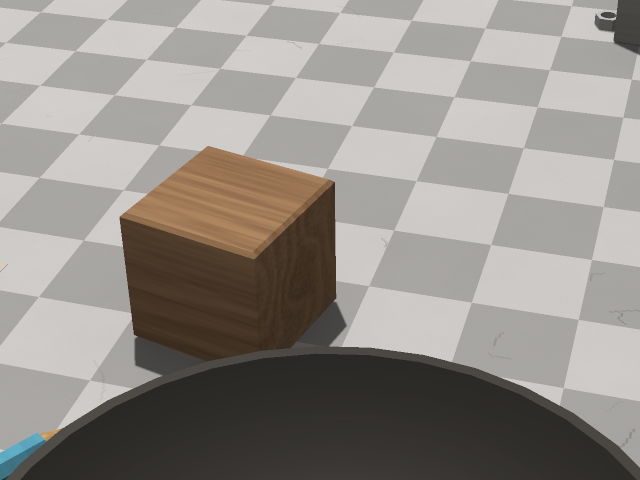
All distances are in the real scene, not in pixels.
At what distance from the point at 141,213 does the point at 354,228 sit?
0.094 meters

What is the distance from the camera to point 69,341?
1.269 feet

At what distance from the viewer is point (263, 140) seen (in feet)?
1.588

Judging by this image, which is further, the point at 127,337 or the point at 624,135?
the point at 624,135

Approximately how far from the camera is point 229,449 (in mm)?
322

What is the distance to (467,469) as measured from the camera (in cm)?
31.6

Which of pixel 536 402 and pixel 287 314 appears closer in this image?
pixel 536 402

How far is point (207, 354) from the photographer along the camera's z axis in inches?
14.74

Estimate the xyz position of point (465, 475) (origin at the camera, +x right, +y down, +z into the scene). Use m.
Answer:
(0.035, 0.057, 0.316)

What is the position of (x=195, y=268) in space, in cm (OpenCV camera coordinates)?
(-3.4, 0.8, 35.8)

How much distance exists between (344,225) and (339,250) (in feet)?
0.049

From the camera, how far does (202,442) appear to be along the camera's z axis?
0.321 metres

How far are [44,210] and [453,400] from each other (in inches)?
7.31

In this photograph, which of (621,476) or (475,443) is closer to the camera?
(621,476)

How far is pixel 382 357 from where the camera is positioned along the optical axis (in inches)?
12.77

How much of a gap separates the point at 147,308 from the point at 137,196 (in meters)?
0.085

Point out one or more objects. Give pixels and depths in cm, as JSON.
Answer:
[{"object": "cube", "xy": [230, 256], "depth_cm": 34.9}]

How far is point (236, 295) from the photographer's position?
14.00 inches
